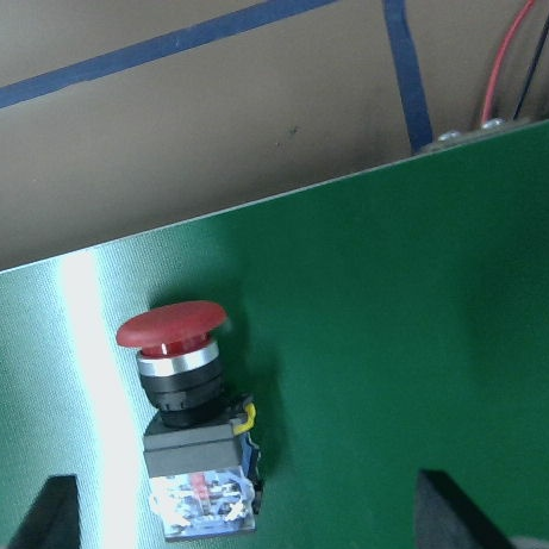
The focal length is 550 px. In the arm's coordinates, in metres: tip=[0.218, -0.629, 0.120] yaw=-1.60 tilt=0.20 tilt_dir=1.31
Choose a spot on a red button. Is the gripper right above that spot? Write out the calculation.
Red button: pixel (178, 328)
Where the gripper would land: (256, 448)
Error right in the picture ≈ -0.025 m
Error up in the picture ≈ 0.043 m
Picture right, in the arm's axes = (cos(yaw), sin(yaw)) = (cos(-1.60), sin(-1.60)) = (-0.029, -1.000)
Picture up, in the arm's axes = (-sin(yaw), cos(yaw)) = (1.000, -0.029)
Move = error right · picture right + error up · picture up = -0.025 · (-0.029, -1.000) + 0.043 · (1.000, -0.029) = (0.044, 0.024) m
Goal = tip + move = (0.218, -0.629) + (0.044, 0.024) = (0.262, -0.605) m
Length of the move = √(0.044² + 0.024²) = 0.050 m
Lined up (within 0.02 m)? 0.050 ≥ 0.02, so no
